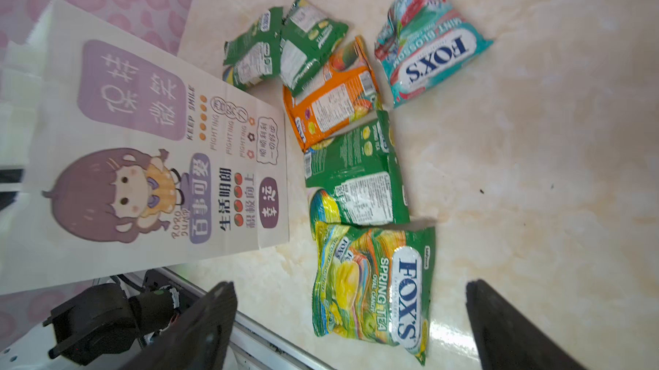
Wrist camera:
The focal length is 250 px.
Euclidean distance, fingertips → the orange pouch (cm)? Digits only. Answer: 29.0
